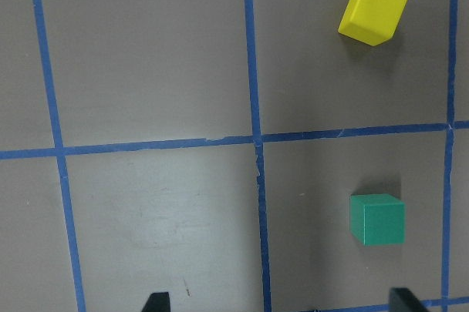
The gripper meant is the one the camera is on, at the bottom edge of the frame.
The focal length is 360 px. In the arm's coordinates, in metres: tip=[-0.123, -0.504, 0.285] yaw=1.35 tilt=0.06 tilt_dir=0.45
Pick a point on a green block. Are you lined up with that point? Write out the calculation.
Green block: at (378, 214)
Going straight down, the gripper lands at: (250, 181)
Offset right in the image ≈ 0.145 m
Offset up in the image ≈ -0.033 m
Image right, in the arm's axes = (cos(yaw), sin(yaw)) = (cos(1.35), sin(1.35)) = (0.219, 0.976)
Image up, in the arm's axes = (-sin(yaw), cos(yaw)) = (-0.976, 0.219)
Move = offset right × image right + offset up × image up = 0.145 × (0.219, 0.976) + (-0.033) × (-0.976, 0.219) = (0.064, 0.134) m
Goal = tip + move = (-0.123, -0.504) + (0.064, 0.134) = (-0.059, -0.370) m
Distance to move = √(0.064² + 0.134²) = 0.148 m
Lined up (within 0.02 m)? 0.148 ≥ 0.02, so no
